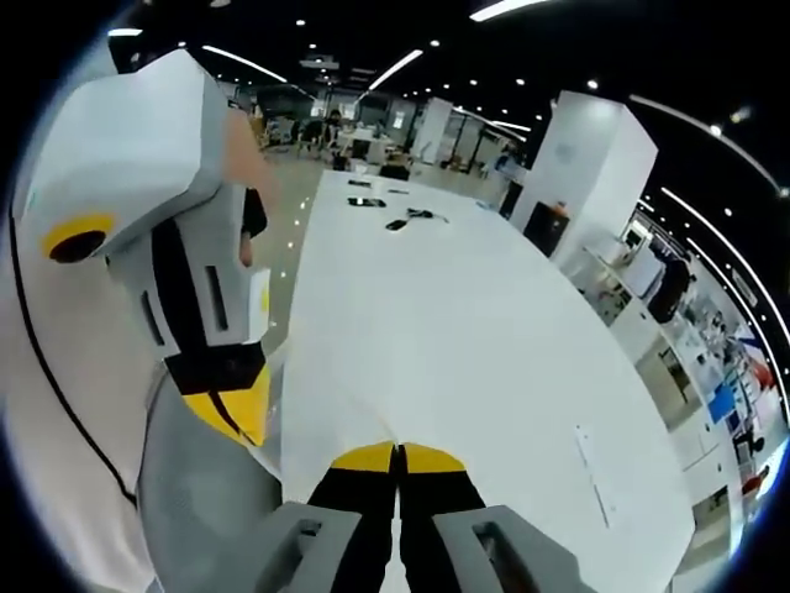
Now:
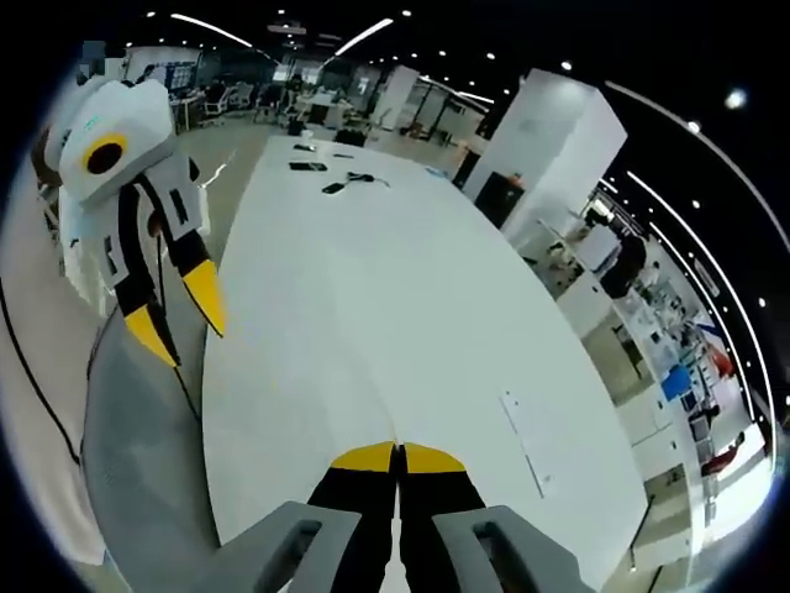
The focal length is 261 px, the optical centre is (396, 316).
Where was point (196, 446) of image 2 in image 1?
[270, 488]
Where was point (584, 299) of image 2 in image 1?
[633, 326]
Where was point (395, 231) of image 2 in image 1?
[461, 269]
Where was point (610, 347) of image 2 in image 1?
[658, 373]
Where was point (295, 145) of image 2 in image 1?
[349, 180]
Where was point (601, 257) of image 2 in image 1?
[647, 282]
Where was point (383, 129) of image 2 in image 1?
[424, 163]
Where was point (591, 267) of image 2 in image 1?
[638, 293]
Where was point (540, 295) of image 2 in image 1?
[597, 327]
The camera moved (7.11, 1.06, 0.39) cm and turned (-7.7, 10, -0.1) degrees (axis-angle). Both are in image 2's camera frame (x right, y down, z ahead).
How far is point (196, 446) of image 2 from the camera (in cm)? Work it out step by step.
Same point in image 1: (270, 488)
Lens distortion: too large to triangulate
Depth by eye ≈ 26.2 cm
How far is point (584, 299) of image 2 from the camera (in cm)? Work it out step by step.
Same point in image 1: (633, 326)
Lens distortion: too large to triangulate
Depth by eye ≈ 183.7 cm
